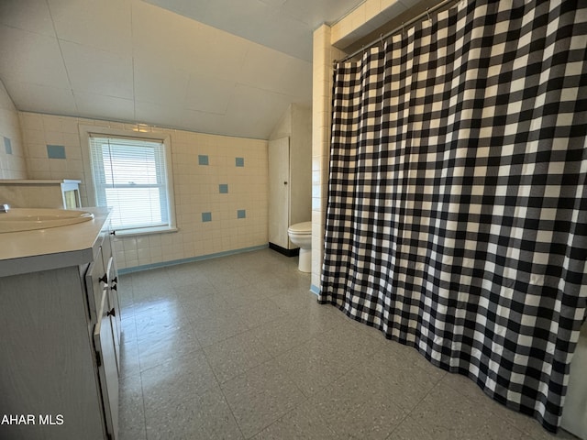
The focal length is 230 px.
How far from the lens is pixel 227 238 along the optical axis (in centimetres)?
307

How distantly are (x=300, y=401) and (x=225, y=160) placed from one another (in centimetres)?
262

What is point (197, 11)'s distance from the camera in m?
1.56

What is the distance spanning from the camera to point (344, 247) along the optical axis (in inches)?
68.8

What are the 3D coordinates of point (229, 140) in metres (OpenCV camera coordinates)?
(-0.82, -1.02, 2.91)

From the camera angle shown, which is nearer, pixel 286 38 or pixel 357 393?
pixel 357 393

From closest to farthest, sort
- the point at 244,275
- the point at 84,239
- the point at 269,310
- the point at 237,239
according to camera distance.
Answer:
1. the point at 84,239
2. the point at 269,310
3. the point at 244,275
4. the point at 237,239

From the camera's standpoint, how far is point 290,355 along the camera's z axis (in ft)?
4.36

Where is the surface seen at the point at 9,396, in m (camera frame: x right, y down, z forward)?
(-0.74, 0.46, 0.59)

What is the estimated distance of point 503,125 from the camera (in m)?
1.00

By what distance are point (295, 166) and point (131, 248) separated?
2091 millimetres

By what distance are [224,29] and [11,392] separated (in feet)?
7.47

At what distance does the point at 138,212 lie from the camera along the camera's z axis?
2.55 meters

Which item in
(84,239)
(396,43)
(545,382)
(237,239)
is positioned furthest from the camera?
(237,239)

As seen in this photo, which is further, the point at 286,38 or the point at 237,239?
the point at 237,239

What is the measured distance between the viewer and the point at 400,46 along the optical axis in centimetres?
133

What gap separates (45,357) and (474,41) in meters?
1.93

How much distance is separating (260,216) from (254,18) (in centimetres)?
222

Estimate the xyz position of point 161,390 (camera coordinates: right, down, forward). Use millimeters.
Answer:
(-642, 834, 1105)

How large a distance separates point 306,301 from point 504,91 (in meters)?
1.76

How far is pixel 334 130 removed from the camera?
1.68 m

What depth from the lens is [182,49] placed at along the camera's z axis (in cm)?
188

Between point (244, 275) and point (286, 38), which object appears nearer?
point (286, 38)
